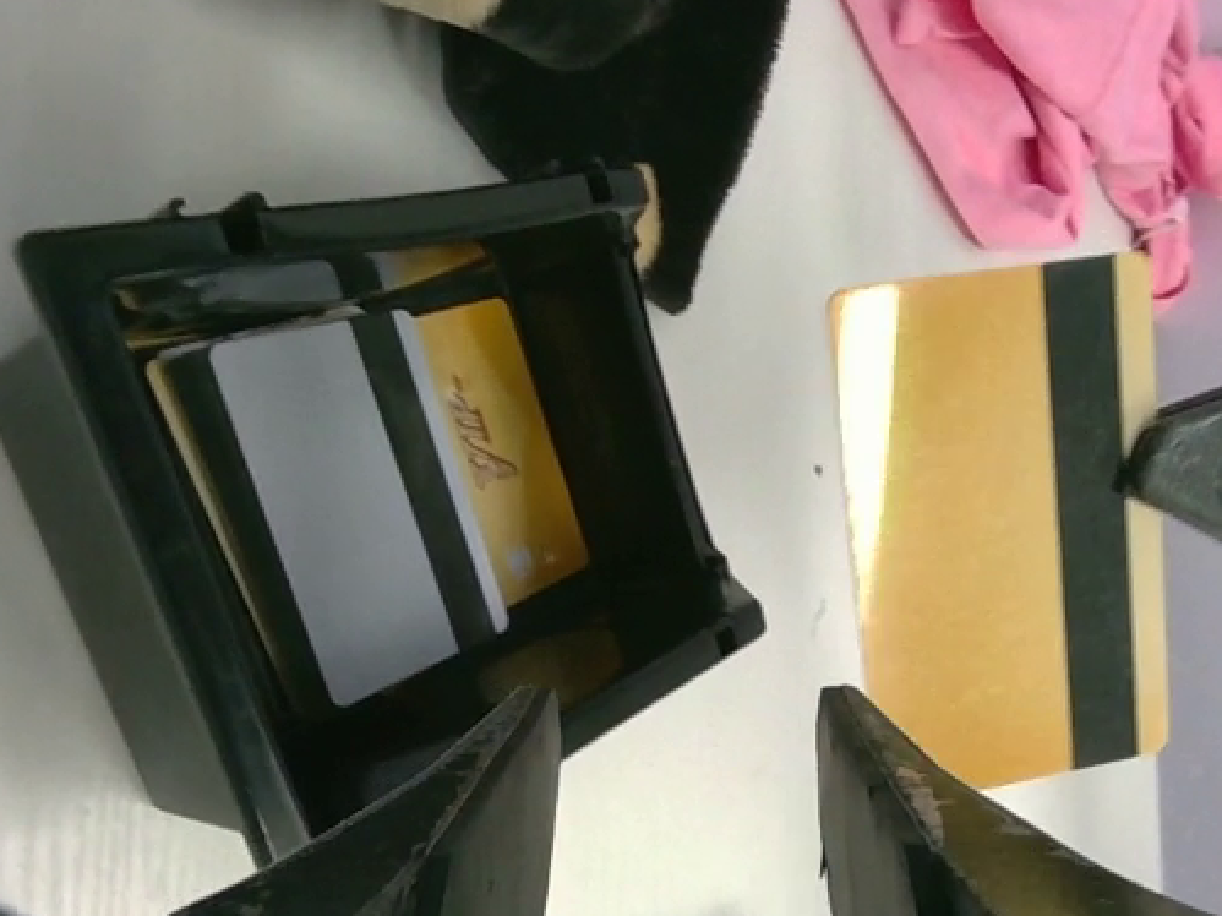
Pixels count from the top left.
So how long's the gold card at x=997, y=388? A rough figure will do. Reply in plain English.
It measures roughly 8 centimetres.
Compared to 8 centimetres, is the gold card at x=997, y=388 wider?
no
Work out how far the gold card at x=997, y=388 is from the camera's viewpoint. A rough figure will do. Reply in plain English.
That's 16 centimetres.
